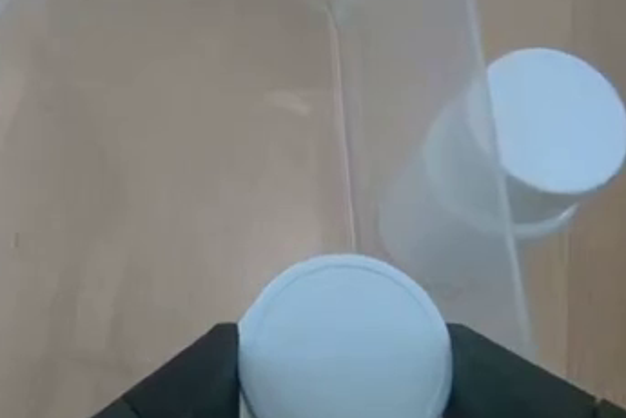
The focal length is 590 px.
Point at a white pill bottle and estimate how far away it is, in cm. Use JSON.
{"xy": [347, 364], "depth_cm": 9.8}
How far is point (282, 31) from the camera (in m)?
0.21
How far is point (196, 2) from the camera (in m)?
0.21
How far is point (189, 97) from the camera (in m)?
0.20
